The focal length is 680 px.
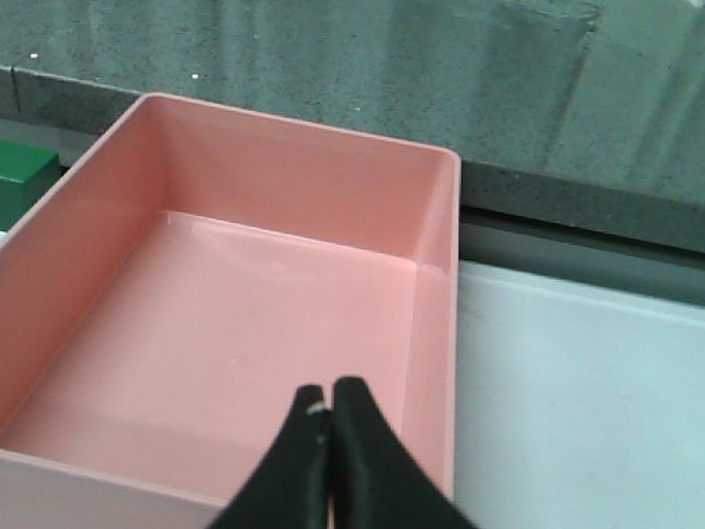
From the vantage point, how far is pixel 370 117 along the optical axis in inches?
21.67

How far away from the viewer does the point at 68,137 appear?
54.9cm

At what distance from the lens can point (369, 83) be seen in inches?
23.85

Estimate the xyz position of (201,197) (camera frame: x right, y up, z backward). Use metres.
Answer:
(-0.122, 0.054, -0.544)

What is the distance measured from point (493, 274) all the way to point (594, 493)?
0.201 m

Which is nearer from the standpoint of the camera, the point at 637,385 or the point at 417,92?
the point at 637,385

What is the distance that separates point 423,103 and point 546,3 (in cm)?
42.9

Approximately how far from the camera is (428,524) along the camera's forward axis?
7.3cm

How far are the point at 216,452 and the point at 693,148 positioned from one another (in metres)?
0.469

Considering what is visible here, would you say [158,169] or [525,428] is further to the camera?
[158,169]

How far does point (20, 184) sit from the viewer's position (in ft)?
1.584

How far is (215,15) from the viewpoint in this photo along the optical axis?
0.682 m

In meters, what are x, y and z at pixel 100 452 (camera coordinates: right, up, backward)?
(-0.137, -0.102, -0.370)

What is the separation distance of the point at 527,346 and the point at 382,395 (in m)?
0.128

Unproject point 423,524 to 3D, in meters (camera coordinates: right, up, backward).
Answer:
(0.007, -0.027, -0.073)

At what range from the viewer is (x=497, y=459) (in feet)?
1.372

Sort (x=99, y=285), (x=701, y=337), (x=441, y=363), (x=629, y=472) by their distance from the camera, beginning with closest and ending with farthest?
(x=441, y=363), (x=629, y=472), (x=99, y=285), (x=701, y=337)

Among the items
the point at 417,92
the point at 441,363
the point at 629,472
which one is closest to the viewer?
the point at 441,363

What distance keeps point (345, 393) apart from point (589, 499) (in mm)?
349

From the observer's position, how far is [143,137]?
0.493 meters

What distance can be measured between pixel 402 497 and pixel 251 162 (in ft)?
1.509

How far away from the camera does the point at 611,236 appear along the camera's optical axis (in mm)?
554

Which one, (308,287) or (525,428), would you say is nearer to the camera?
(525,428)
